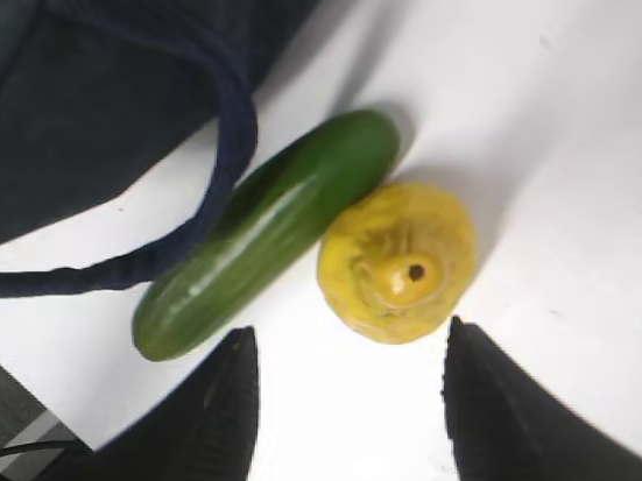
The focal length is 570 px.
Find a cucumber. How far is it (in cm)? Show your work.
Pixel: (287, 203)
Endpoints: (135, 343), (383, 116)
Size in pixels = √((383 - 135)² + (343 - 116)²) = 336 px
True size ≈ 16.8 cm
Distance = focal length · true size / size in pixels = 570 · 16.8 / 336 = 28.5 cm
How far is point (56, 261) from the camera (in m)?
0.357
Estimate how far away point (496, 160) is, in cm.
27.1
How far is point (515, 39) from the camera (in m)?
0.263
